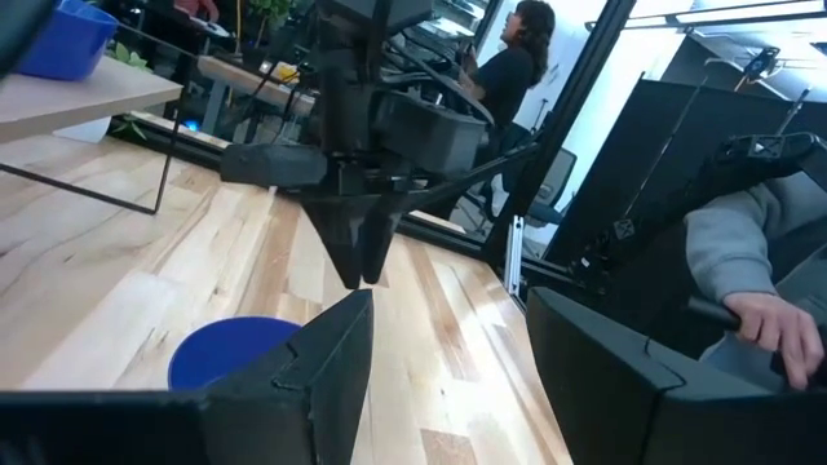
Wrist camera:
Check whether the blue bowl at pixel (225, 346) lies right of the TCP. No
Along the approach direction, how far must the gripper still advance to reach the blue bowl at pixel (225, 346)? About 0.156 meters
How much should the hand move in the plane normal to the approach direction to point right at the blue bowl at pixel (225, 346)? 0.147 meters left and 0.120 meters down
